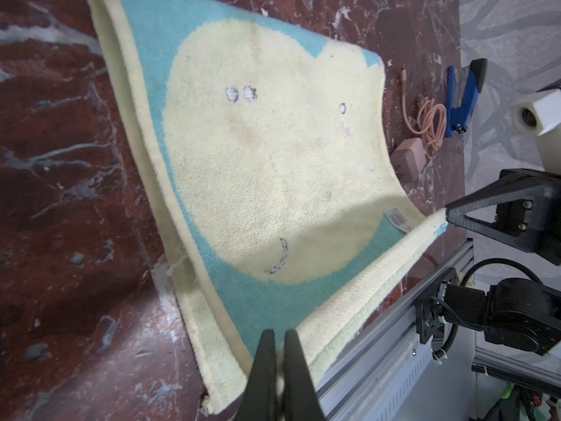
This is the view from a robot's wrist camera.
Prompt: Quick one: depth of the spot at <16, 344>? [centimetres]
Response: 9.8 centimetres

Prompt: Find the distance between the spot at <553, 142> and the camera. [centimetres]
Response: 21.9 centimetres

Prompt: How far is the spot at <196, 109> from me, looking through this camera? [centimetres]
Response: 13.6 centimetres

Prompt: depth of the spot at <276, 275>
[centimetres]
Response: 15.3 centimetres

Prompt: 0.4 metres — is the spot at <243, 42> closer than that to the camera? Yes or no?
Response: yes

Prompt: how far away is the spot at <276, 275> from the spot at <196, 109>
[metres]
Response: 0.105 metres

